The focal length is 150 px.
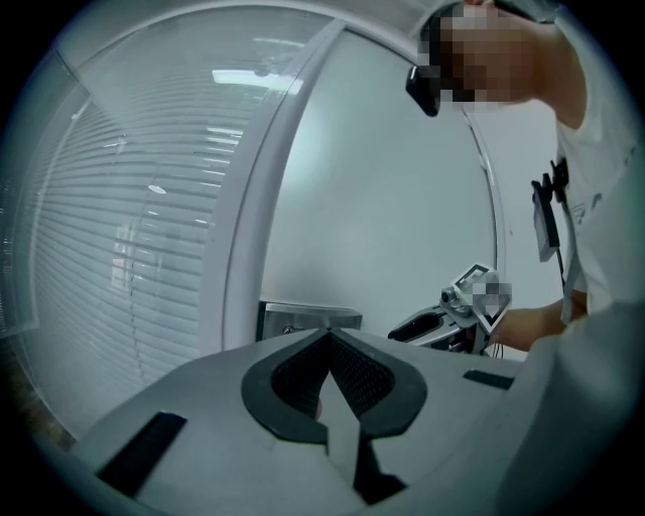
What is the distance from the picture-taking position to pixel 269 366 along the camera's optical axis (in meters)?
0.060

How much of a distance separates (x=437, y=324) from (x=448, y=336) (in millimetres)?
43

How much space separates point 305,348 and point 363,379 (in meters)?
0.037

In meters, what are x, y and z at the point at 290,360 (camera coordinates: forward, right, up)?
(0.068, -0.017, -0.053)

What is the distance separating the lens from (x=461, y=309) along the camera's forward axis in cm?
17.7

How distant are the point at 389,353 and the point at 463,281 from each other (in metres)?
0.234

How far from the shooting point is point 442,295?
8.67 inches

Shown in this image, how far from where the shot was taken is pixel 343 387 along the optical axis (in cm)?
8.4

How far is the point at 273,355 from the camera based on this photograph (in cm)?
6.9

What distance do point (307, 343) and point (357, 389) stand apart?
0.041 meters

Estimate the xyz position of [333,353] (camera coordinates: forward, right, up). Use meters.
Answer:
(0.097, 0.007, -0.069)

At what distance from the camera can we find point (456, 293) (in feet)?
0.647

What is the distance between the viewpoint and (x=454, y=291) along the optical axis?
201 millimetres

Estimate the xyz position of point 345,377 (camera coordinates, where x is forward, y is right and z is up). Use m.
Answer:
(0.083, 0.014, -0.079)

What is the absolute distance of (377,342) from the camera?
0.084m

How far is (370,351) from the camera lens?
72 mm
